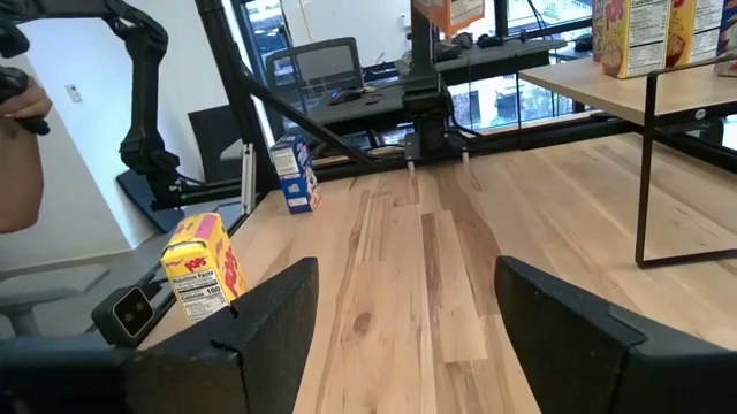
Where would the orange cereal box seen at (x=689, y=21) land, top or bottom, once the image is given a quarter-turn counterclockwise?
Top.
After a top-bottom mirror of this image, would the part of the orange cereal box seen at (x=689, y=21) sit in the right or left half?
Right.
